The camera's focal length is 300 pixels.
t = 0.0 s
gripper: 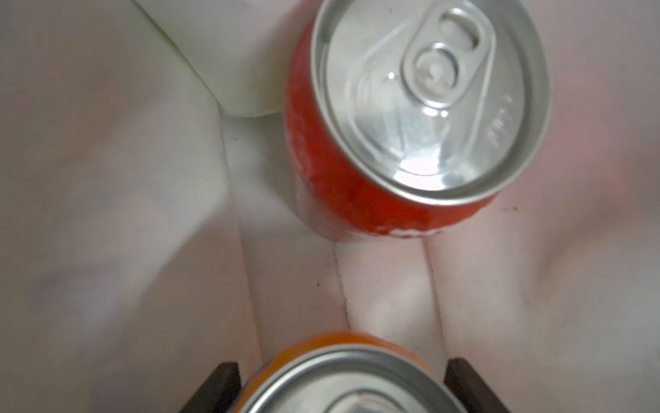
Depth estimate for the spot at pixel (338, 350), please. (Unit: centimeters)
6.9 centimetres

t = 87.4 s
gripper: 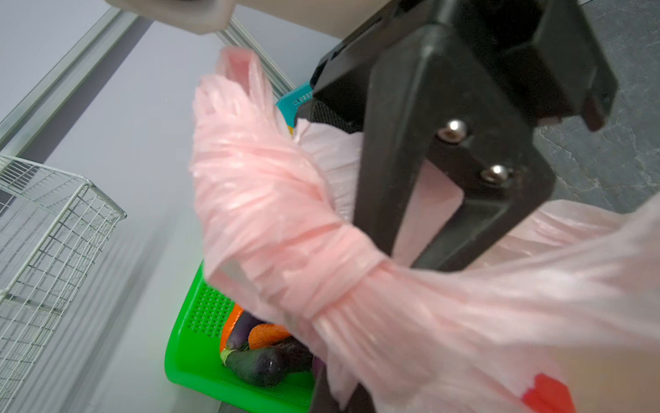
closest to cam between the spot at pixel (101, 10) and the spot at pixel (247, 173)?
the spot at pixel (247, 173)

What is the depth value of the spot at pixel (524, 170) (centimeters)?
8.4 centimetres

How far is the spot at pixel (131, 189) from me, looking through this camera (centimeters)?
47.2 centimetres

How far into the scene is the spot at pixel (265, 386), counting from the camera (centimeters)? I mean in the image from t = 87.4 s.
33.7 centimetres

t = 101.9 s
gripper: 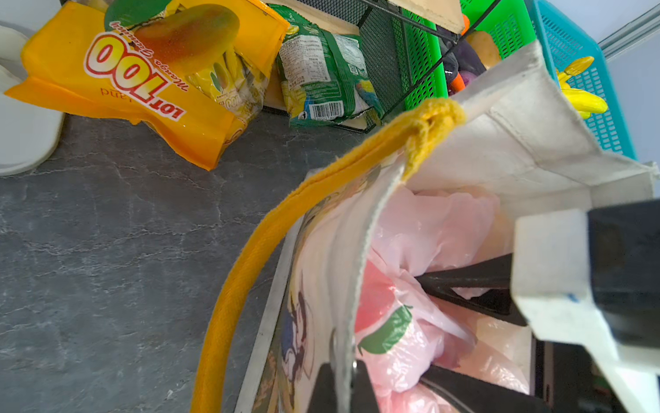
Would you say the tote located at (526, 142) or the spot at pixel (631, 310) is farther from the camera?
the tote located at (526, 142)

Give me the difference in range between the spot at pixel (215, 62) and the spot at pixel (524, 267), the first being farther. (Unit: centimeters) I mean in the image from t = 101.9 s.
15.8 centimetres

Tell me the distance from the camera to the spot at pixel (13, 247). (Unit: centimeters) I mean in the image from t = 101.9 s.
21.8 centimetres

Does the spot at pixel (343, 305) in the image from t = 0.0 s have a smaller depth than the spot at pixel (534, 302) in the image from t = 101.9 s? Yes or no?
no

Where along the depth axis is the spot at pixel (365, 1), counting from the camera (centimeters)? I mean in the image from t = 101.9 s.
22.4 centimetres

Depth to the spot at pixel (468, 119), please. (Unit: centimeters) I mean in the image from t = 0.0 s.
6.8 centimetres

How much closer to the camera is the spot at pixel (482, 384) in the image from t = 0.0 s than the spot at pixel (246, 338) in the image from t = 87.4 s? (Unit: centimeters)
37.9 centimetres

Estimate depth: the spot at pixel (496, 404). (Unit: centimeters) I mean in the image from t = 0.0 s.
7.1 centimetres

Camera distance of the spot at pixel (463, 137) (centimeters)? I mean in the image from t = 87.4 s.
7.8 centimetres

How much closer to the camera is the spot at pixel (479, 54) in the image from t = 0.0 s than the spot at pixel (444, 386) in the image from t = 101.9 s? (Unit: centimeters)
8.5 centimetres

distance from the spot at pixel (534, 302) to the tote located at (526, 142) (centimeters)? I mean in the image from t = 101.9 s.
10.4 centimetres

